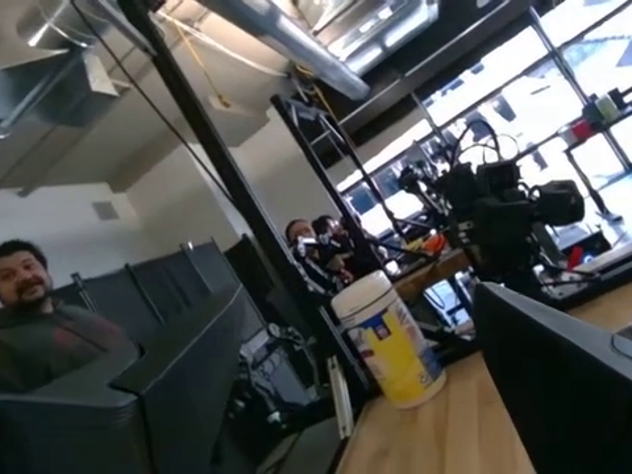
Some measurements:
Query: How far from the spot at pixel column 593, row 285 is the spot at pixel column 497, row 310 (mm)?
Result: 709 millimeters or so.
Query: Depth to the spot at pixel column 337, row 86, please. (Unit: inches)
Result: I'd estimate 163.9 inches.
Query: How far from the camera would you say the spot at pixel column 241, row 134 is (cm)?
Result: About 457.5 centimeters from the camera.
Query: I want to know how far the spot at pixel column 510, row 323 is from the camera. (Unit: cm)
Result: 8.8 centimeters from the camera.
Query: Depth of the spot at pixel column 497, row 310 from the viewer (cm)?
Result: Close to 9.3 centimeters.
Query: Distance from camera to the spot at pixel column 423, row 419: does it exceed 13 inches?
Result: yes
